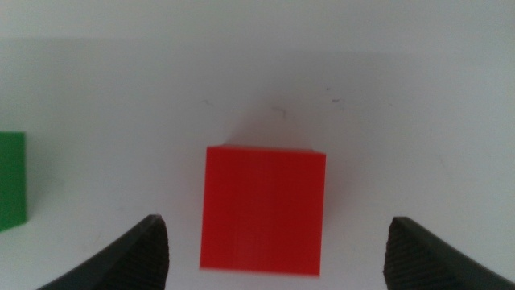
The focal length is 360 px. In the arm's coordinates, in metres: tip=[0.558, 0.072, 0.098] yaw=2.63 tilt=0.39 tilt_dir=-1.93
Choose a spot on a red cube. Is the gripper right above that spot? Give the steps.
Red cube: at (263, 190)
Spot straight below the gripper: (278, 222)
Gap right in the picture ≈ -0.006 m
Gap up in the picture ≈ 0.014 m
Picture right, in the arm's axes = (cos(yaw), sin(yaw)) = (cos(2.63), sin(2.63)) = (-0.872, 0.490)
Picture up, in the arm's axes = (-sin(yaw), cos(yaw)) = (-0.490, -0.872)
Move = gap right × picture right + gap up × picture up = -0.006 × (-0.872, 0.490) + 0.014 × (-0.490, -0.872) = (-0.002, -0.015) m
New position = tip + move = (0.558, 0.072) + (-0.002, -0.015) = (0.556, 0.057) m
Length of the move = √((-0.002)² + (-0.015)²) = 0.015 m
Lined up (within 0.02 m)? 0.015 < 0.02, so yes
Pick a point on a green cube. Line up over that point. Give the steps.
Green cube: at (13, 202)
Spot straight below the gripper: (278, 222)
Gap right in the picture ≈ -0.145 m
Gap up in the picture ≈ 0.002 m
Picture right, in the arm's axes = (cos(yaw), sin(yaw)) = (cos(2.63), sin(2.63)) = (-0.872, 0.490)
Picture up, in the arm's axes = (-sin(yaw), cos(yaw)) = (-0.490, -0.872)
Move = gap right × picture right + gap up × picture up = -0.145 × (-0.872, 0.490) + 0.002 × (-0.490, -0.872) = (0.125, -0.073) m
New position = tip + move = (0.558, 0.072) + (0.125, -0.073) = (0.683, -0.001) m
Length of the move = √(0.125² + (-0.073)²) = 0.145 m
Already lined up (within 0.02 m)? 0.145 ≥ 0.02, so no
